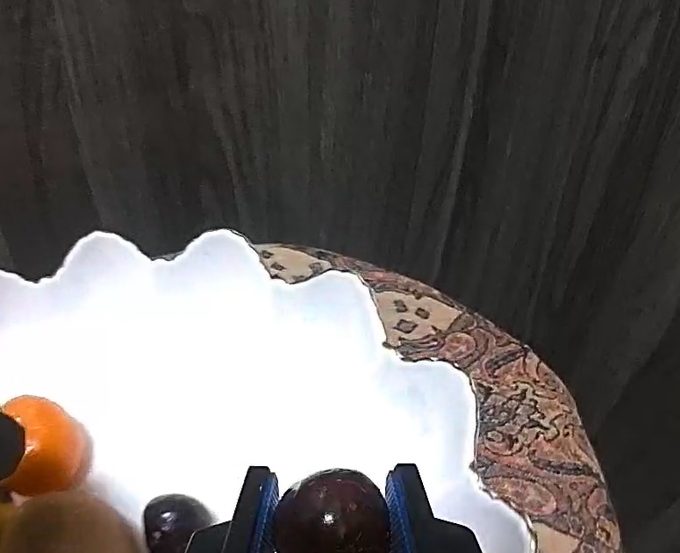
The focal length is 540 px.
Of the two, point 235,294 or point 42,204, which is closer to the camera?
point 235,294

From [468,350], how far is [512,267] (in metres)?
0.188

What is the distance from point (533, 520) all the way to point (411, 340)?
11.8 cm

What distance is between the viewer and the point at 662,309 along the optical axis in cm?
29.3

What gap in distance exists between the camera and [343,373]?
21.7 cm

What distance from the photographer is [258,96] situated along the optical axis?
0.402m

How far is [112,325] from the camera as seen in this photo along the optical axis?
0.789 ft

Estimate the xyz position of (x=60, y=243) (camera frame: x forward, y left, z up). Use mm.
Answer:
(418, 237, 33)

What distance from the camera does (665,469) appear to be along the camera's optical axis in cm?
30.0

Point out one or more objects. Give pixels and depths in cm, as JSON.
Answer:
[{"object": "small dark fruit", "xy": [175, 524], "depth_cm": 18.0}, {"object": "dark purple round fruit", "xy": [333, 541], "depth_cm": 9.6}]

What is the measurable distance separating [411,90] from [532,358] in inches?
10.21

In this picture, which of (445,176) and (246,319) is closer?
(246,319)

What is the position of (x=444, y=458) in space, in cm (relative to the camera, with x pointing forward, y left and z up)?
(18.1, -3.7, -6.4)

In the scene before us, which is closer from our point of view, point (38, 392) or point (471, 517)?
point (471, 517)

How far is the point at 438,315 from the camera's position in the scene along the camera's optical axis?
0.309 m

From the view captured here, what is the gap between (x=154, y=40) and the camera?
34.4 cm

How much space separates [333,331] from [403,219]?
1.088ft

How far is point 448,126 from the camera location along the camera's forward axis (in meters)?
0.480
